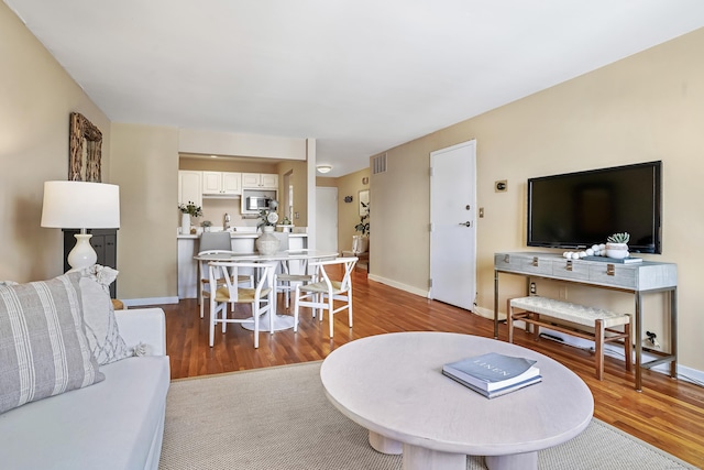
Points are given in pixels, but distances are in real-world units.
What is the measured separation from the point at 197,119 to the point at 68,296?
3.52m

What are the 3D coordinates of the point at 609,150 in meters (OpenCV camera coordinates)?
(2.06, -0.68, 2.91)

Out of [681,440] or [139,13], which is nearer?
[681,440]

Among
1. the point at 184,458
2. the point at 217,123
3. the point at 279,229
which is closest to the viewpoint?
the point at 184,458

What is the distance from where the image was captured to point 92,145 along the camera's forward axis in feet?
12.7

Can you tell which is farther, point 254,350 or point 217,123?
point 217,123

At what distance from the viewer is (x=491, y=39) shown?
251 cm

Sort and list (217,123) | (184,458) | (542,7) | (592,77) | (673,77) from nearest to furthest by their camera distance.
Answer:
1. (184,458)
2. (542,7)
3. (673,77)
4. (592,77)
5. (217,123)

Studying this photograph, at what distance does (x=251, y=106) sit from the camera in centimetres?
396

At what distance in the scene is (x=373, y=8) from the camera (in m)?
2.15

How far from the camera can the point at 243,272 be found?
5066mm

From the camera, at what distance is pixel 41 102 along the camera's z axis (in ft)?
8.59

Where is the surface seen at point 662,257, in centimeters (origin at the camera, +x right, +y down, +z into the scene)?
(220, 16, 258)

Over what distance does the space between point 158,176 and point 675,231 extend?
5310 mm

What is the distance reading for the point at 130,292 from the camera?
473cm

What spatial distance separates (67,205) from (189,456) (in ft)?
5.21

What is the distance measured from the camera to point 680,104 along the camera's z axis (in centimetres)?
250

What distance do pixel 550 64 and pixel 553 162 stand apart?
87 centimetres

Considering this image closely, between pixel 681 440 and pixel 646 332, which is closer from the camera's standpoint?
pixel 681 440

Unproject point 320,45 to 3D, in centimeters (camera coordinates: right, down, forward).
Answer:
(-22, -135, 261)

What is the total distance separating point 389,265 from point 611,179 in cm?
381

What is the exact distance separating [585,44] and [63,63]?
13.0 feet

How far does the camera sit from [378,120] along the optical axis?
4.49m
